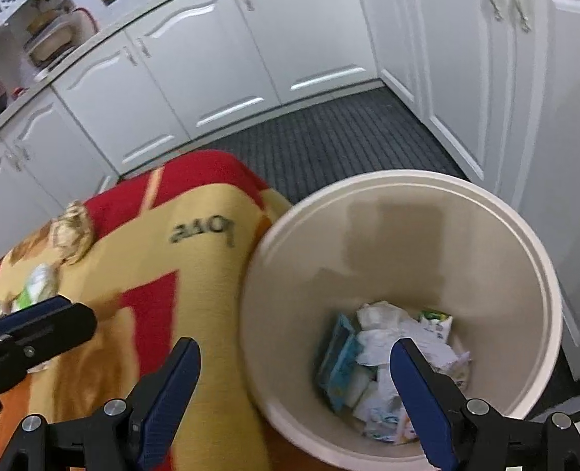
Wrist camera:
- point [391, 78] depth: 112.2 cm
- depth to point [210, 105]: 131.9 cm
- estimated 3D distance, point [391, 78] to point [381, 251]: 104.9 cm
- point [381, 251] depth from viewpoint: 36.5 cm
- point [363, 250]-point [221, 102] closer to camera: point [363, 250]
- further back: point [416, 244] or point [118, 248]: point [416, 244]
